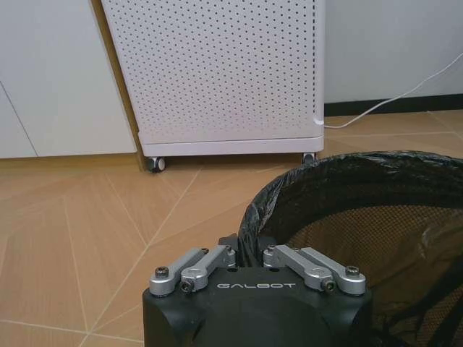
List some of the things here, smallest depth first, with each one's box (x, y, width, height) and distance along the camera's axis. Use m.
- white perforated metal cart: [103, 0, 222, 158], 0.738 m
- white cabinet: [0, 0, 135, 156], 0.819 m
- white cabinet: [0, 85, 36, 73], 0.989 m

